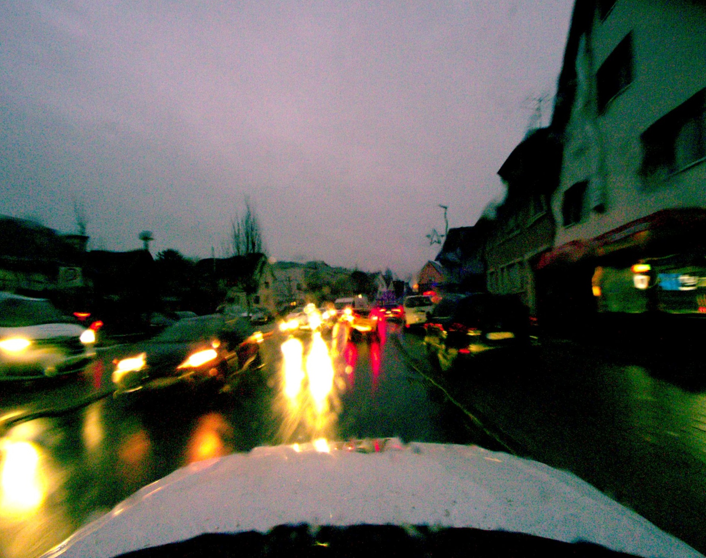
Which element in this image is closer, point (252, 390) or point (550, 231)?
point (252, 390)

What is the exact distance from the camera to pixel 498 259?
2249 cm

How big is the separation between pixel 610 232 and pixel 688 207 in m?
1.44

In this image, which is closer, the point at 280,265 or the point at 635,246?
the point at 635,246

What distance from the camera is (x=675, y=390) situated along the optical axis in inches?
208

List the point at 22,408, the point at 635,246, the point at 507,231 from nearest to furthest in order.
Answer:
the point at 22,408 < the point at 635,246 < the point at 507,231

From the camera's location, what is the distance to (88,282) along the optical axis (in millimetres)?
16597

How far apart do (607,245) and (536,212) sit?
7874 millimetres

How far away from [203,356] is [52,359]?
148 inches

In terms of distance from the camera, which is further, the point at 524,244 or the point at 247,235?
the point at 247,235

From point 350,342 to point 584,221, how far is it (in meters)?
10.6

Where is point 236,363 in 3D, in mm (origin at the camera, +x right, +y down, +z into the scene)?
(-2297, 1666, 7187)

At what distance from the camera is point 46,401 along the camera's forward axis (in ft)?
21.5

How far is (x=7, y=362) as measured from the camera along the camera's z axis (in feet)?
23.4

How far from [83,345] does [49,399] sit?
5.26ft

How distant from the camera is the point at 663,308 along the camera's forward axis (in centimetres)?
819

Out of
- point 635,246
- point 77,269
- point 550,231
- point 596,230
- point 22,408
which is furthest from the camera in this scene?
point 77,269

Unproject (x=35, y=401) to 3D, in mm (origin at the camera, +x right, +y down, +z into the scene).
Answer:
(-5846, 2237, 6702)

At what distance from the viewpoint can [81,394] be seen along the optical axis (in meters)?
7.04

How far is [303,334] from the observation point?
19524 mm

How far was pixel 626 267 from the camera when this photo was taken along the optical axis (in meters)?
9.72

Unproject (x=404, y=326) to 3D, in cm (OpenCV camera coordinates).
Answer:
(276, 254, 1932)

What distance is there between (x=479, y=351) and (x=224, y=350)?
195 inches
